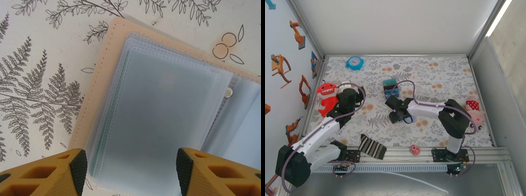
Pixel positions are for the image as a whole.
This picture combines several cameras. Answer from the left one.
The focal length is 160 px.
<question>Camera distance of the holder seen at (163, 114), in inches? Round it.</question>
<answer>4</answer>
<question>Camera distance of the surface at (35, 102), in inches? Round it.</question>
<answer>4</answer>
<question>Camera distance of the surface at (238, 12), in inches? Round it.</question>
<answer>4</answer>
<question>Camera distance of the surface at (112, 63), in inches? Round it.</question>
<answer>4</answer>
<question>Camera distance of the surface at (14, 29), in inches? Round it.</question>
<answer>4</answer>
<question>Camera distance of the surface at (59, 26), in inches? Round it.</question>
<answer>4</answer>
